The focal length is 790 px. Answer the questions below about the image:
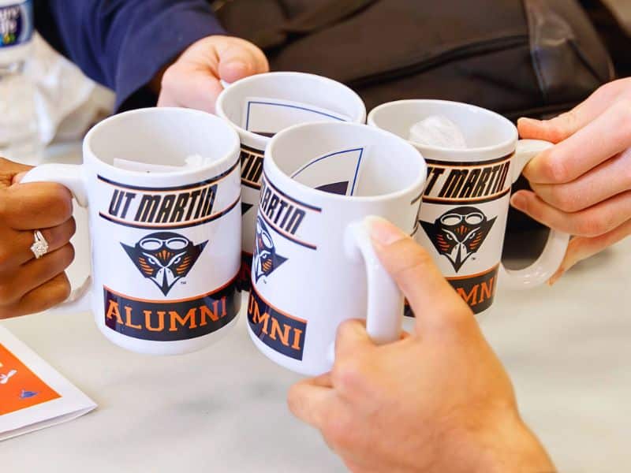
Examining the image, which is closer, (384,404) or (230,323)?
(384,404)

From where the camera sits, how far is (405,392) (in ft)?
1.44

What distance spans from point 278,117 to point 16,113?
1.95 ft

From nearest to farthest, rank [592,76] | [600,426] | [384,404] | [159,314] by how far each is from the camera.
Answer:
[384,404] < [159,314] < [600,426] < [592,76]

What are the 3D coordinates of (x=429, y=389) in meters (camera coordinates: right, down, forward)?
(0.06, 0.08, 0.44)

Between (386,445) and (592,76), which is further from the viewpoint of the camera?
(592,76)

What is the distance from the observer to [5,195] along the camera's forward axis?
522mm

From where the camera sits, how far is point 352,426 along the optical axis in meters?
0.45

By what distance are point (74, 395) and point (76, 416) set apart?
2 centimetres

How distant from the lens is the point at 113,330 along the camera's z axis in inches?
21.3

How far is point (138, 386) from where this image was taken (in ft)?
2.08

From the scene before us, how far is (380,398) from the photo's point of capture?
1.44 ft

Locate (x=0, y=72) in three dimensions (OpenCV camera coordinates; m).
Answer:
(-0.42, -0.22, 1.05)

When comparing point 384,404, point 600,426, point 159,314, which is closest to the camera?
point 384,404

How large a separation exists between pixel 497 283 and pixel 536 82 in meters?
0.24

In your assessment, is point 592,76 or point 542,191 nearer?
point 542,191

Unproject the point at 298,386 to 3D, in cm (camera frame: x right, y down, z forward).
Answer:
(-1, 9, 49)

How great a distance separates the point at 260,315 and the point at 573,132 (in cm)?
31

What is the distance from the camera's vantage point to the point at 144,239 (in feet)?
1.64

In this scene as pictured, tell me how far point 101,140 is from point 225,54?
24 cm

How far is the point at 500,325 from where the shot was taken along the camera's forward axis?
0.74 metres

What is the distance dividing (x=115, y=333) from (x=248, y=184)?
14cm

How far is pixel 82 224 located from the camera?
2.43 ft
